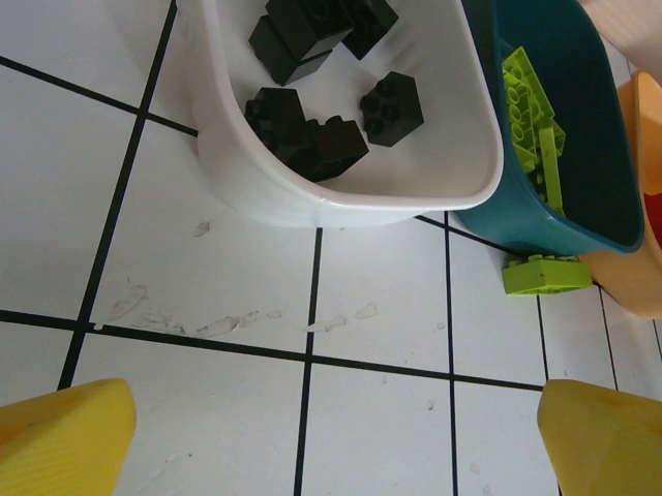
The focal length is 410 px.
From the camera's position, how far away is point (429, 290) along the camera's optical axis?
25.8cm

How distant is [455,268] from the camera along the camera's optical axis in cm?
27.7

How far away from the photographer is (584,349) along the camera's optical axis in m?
0.335

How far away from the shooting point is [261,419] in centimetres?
18.1

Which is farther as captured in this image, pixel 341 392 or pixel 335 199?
pixel 341 392

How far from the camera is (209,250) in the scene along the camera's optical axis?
190mm

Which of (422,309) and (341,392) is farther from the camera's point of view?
(422,309)

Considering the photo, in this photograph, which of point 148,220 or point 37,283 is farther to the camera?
point 148,220

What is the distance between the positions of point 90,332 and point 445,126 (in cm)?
21.7

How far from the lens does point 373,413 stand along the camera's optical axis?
21.2 centimetres

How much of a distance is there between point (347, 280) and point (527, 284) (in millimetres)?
142

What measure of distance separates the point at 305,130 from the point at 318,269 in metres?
0.071

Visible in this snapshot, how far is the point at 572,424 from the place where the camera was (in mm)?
81

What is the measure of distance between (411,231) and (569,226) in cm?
9.3

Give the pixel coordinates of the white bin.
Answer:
[311, 212]

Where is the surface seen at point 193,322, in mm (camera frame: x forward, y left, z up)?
(177, 59, -32)

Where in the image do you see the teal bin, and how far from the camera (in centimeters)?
(605, 186), 32.9 centimeters

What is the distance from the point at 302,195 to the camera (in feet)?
0.487

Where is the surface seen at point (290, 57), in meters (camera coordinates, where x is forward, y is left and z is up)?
(0.216, 0.021, 0.102)
